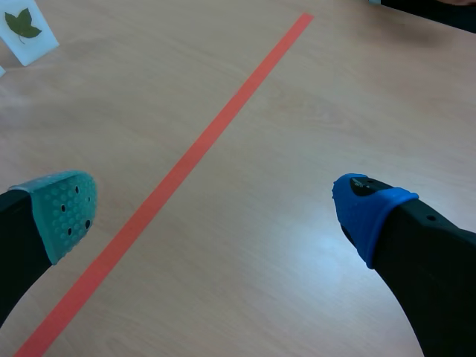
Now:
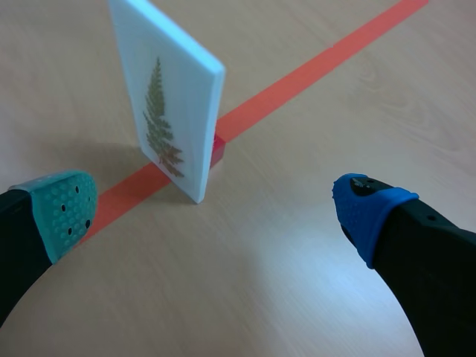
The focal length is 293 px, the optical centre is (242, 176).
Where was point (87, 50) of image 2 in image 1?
[87, 135]
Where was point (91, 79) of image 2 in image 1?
[97, 153]
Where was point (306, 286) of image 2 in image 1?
[268, 232]
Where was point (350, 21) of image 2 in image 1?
[254, 59]
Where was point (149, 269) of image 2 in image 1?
[173, 252]
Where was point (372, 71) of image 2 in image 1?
[276, 89]
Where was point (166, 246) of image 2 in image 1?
[179, 236]
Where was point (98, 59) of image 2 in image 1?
[97, 138]
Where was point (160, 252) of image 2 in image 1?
[177, 241]
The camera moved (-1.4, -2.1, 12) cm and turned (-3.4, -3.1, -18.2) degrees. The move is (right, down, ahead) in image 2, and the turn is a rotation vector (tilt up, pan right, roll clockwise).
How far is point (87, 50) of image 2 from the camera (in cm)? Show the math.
In image 1: (87, 135)
Lens distortion: small
With the camera's turn undone = (87, 135) rotated by (3.4, 3.1, 18.2) degrees = (127, 75)
Parallax in x = 127 − 87 = 40 px
Pixels from centre = 127 − 242 = -115 px
Depth = (focal length × move right − pixels from centre × move ahead) / parallax = (293 × (-1.4) − (-115) × 12) / 40 = (-410.2 − (-1380)) / 40 = 969.8 / 40 = 24.2 cm
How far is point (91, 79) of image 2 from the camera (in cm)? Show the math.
In image 1: (97, 153)
Lens distortion: small
With the camera's turn undone = (97, 153) rotated by (3.4, 3.1, 18.2) degrees = (131, 95)
Parallax in x = 131 − 91 = 40 px
Pixels from centre = 131 − 242 = -111 px
Depth = (focal length × move right − pixels from centre × move ahead) / parallax = (293 × (-1.4) − (-111) × 12) / 40 = (-410.2 − (-1332)) / 40 = 921.8 / 40 = 23.0 cm
